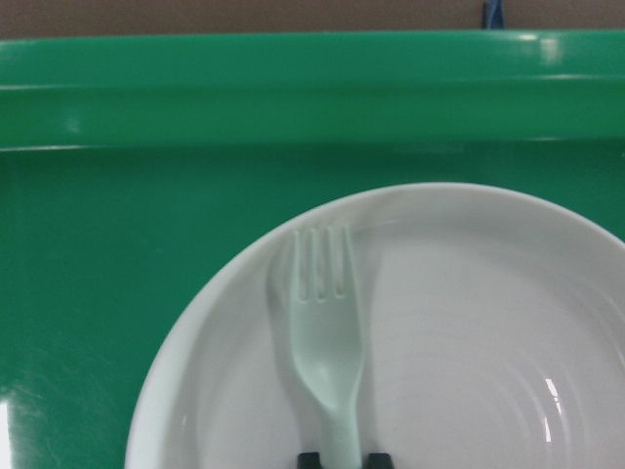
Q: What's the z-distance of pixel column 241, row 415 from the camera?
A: 6 inches
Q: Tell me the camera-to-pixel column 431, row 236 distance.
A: 6 inches
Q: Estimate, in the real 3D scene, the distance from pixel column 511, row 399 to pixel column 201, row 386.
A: 4 inches
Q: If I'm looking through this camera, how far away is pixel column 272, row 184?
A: 6 inches
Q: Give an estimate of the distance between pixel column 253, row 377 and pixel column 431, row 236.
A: 3 inches
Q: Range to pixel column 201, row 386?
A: 6 inches
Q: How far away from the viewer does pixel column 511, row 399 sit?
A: 6 inches
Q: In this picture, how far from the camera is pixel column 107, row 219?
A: 6 inches
